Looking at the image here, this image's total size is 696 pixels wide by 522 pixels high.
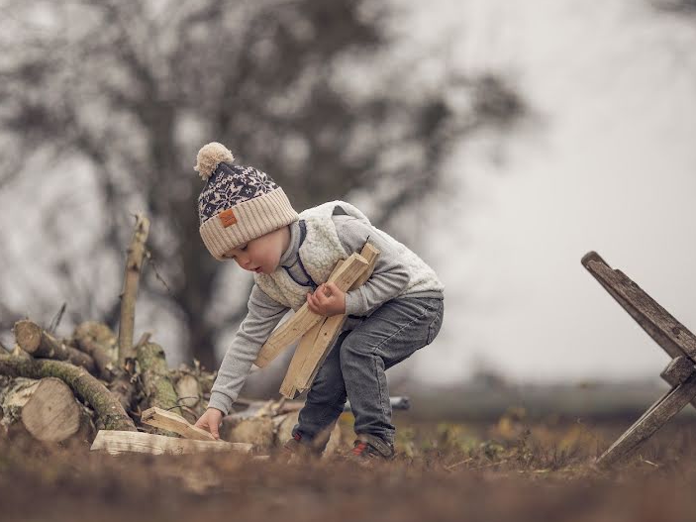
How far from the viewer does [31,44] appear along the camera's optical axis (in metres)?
8.86

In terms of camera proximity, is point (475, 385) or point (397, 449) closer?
point (397, 449)

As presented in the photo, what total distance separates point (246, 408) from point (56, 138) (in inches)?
276

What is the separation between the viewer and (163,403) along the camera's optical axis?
6.00m

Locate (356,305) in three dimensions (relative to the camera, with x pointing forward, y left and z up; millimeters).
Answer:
(5006, -45, -226)

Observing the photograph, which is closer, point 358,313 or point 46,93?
point 358,313

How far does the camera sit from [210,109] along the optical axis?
14036mm

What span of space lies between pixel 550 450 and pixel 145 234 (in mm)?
3063

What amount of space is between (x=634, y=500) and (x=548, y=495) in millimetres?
215

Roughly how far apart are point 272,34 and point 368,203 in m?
2.85

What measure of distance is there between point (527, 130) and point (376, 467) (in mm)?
10657

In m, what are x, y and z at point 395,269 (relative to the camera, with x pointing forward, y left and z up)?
(5.16, -0.25, -0.05)

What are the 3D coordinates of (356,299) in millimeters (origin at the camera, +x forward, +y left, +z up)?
(5006, -45, -196)

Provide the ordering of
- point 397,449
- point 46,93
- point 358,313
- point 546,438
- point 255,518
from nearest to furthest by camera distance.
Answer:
point 255,518 → point 358,313 → point 397,449 → point 546,438 → point 46,93

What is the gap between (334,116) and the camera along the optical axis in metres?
14.7

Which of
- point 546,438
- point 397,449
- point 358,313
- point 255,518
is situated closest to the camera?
point 255,518

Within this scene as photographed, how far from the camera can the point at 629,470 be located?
16.2 feet

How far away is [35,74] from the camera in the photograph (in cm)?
1197

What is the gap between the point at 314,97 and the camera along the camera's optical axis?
48.4ft

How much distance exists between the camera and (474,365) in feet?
42.5

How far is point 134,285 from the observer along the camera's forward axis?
22.1 ft

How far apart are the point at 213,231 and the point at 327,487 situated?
1.96 m
